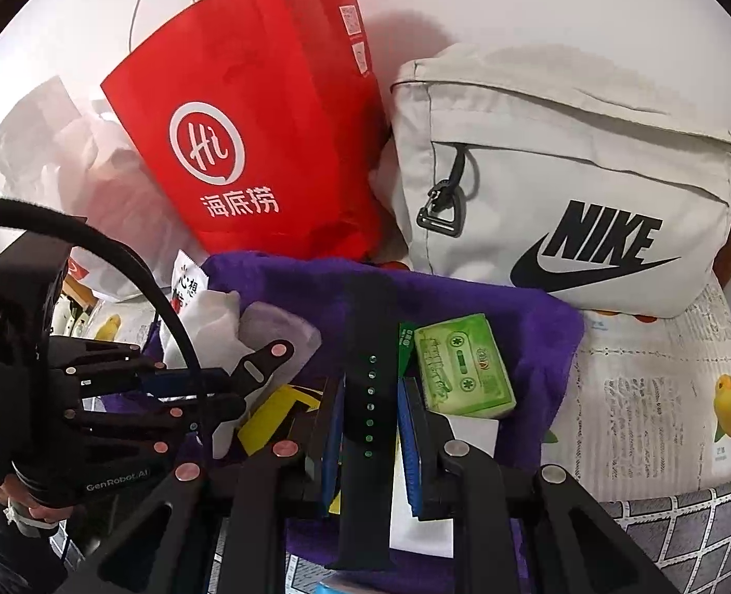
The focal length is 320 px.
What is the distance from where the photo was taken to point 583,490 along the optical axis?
0.176 ft

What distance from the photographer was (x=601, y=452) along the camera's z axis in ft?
0.512

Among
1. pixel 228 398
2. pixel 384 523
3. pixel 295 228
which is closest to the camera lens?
pixel 384 523

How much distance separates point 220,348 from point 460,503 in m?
0.186

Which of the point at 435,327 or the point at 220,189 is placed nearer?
the point at 435,327

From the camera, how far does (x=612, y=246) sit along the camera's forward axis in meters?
0.169

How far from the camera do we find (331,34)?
0.556ft

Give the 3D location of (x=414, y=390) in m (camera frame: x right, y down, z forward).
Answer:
(0.017, 0.033, 0.108)

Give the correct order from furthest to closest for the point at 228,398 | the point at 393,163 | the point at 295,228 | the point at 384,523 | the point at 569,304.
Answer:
the point at 295,228 → the point at 393,163 → the point at 569,304 → the point at 228,398 → the point at 384,523

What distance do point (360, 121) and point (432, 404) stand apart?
8.52 inches

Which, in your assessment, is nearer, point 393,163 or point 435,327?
point 435,327

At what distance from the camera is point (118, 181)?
27.7 cm

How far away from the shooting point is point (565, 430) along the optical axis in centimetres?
17.5

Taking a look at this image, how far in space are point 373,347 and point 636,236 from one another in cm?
19.6

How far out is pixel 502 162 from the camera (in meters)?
0.179

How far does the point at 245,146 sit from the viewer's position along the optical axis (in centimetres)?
21.6

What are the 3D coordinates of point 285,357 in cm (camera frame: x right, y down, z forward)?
(-5.3, 4.0, 20.5)

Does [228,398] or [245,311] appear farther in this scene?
[245,311]

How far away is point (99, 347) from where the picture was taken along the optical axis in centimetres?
15.7

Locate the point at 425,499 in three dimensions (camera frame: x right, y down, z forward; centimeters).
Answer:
(1.4, 4.8, 6.4)

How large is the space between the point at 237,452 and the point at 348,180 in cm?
21.9

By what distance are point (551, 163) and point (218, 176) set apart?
26.2 cm

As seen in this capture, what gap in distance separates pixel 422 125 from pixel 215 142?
0.533 feet
